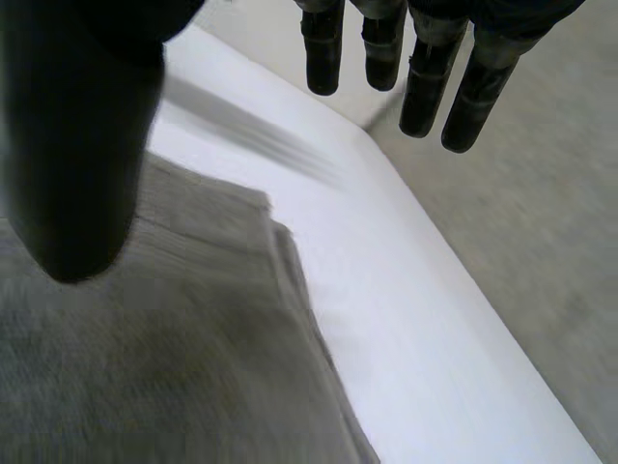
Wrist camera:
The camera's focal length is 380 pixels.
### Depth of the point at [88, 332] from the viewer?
193 millimeters.

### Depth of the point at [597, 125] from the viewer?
615 millimeters.

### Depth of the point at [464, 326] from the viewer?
515 millimeters.

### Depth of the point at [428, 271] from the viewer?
559 millimeters.

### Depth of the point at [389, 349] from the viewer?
352 millimeters.

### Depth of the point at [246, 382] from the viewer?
231 millimeters.

